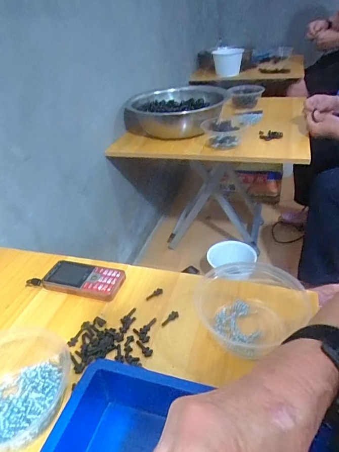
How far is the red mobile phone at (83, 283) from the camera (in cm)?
53.5
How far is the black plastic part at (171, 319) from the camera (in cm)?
46.7
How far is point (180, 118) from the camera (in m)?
1.049
